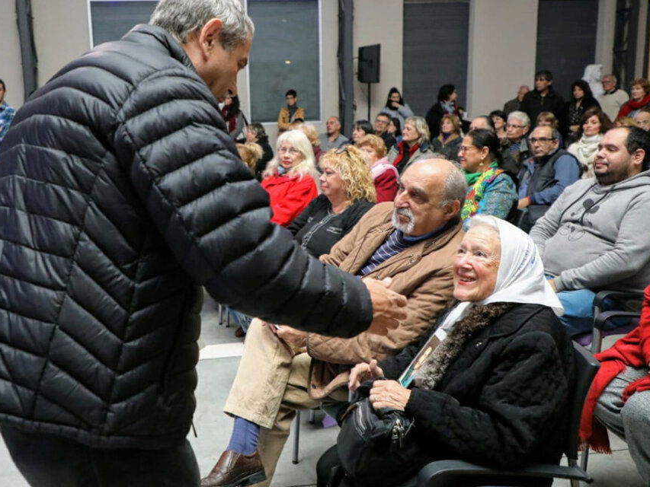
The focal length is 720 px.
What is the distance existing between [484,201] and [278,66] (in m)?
7.85

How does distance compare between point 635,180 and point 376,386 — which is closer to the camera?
point 376,386

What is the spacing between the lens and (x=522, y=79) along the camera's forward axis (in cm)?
1234

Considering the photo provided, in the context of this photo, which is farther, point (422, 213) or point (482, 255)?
point (422, 213)

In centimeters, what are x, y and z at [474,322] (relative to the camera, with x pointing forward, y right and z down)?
(203, 42, 22)

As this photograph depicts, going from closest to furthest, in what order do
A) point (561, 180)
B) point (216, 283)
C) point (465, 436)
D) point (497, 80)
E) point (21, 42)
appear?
point (216, 283), point (465, 436), point (561, 180), point (21, 42), point (497, 80)

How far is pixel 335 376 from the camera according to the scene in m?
2.62

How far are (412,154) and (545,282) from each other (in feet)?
18.2

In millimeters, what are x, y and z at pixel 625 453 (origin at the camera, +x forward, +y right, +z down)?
(3032, 1261, 885)

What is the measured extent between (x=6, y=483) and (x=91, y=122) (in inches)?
85.8

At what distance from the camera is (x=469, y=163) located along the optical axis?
508cm

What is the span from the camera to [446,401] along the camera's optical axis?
1.92 m

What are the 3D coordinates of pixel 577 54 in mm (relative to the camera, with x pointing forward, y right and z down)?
(12624, 4415, -3316)

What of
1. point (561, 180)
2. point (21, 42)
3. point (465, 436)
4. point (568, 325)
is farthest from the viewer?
point (21, 42)

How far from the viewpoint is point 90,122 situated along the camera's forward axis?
1252 millimetres

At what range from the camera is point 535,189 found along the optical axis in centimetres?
557

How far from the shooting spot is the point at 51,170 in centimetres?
127

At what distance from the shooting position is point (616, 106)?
35.0 feet

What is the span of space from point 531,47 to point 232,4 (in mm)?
11779

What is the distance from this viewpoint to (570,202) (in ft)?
12.6

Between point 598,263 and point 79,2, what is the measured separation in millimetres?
9800

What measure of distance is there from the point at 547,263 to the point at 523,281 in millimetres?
1774

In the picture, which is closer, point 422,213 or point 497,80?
point 422,213
